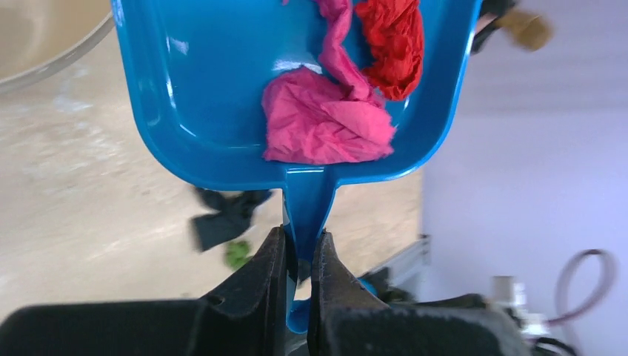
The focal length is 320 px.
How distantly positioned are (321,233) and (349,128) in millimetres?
44

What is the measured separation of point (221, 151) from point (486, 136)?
2.553 feet

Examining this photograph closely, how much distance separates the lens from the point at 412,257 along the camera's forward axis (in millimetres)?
956

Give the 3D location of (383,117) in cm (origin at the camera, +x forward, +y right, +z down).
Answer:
(13.0, 2.6, -2.6)

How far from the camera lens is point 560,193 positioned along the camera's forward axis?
2.231ft

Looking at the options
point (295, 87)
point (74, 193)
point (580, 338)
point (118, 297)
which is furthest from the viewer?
point (580, 338)

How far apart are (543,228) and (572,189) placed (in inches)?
4.21

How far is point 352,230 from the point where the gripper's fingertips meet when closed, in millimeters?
602

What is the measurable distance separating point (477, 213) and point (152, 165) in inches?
29.66

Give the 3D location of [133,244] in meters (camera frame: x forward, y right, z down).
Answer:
(0.408, -0.240, 0.082)

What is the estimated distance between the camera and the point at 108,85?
365mm

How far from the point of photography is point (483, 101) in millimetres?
750

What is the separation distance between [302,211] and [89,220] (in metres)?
0.360

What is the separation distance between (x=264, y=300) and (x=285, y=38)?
0.094 meters

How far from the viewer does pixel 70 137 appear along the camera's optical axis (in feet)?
1.137

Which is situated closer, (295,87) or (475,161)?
(295,87)

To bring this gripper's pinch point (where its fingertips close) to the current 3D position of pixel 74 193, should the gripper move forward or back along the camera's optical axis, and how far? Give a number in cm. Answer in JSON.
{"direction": "forward", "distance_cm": 20.8}

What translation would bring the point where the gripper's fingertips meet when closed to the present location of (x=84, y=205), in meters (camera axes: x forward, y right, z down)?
(0.216, -0.264, 0.005)

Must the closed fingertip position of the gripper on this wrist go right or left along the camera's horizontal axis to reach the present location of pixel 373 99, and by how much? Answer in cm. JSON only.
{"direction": "right", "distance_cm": 3.1}

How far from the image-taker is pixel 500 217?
77.9 cm

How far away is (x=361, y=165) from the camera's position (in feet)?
0.428

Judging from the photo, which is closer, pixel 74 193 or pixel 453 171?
pixel 74 193

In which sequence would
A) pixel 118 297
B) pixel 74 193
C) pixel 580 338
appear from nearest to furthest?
pixel 74 193 → pixel 118 297 → pixel 580 338

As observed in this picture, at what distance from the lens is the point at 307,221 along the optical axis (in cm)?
12.8

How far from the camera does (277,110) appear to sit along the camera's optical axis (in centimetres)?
12.7

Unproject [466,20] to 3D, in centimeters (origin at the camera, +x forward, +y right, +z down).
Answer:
(11.7, 5.5, -5.9)

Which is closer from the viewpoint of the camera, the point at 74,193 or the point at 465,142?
the point at 74,193
